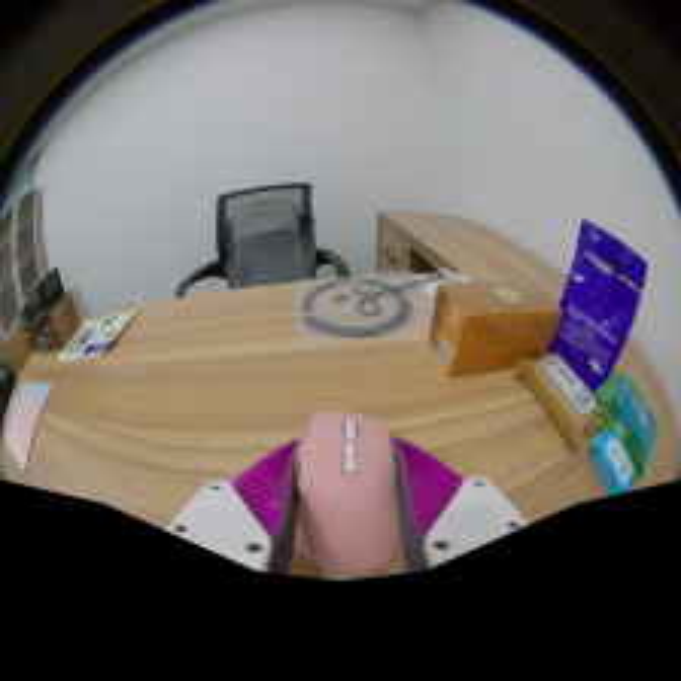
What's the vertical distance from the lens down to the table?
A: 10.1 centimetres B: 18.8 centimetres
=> B
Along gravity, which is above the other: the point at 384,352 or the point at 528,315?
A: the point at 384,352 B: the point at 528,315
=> B
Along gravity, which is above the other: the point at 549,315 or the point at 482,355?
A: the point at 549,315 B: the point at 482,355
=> A
